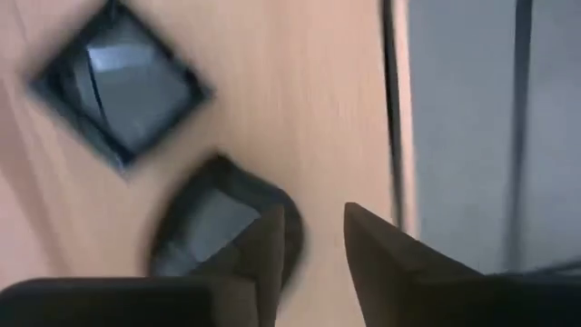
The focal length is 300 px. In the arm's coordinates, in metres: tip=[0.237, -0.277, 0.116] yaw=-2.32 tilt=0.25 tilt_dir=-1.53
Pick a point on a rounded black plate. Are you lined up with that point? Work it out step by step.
Rounded black plate: at (213, 226)
Where the gripper would land: (283, 172)
Error right in the picture ≈ -0.044 m
Error up in the picture ≈ -0.033 m
Picture right, in the arm's axes = (cos(yaw), sin(yaw)) = (cos(-2.32), sin(-2.32)) = (-0.681, -0.732)
Picture up, in the arm's axes = (-sin(yaw), cos(yaw)) = (0.732, -0.681)
Move = error right · picture right + error up · picture up = -0.044 · (-0.681, -0.732) + (-0.033) · (0.732, -0.681) = (0.006, 0.055) m
Target = tip + move = (0.237, -0.277) + (0.006, 0.055) = (0.243, -0.222) m
Length of the move = √(0.006² + 0.055²) = 0.055 m
Lined up (within 0.02 m)? 0.055 ≥ 0.02, so no
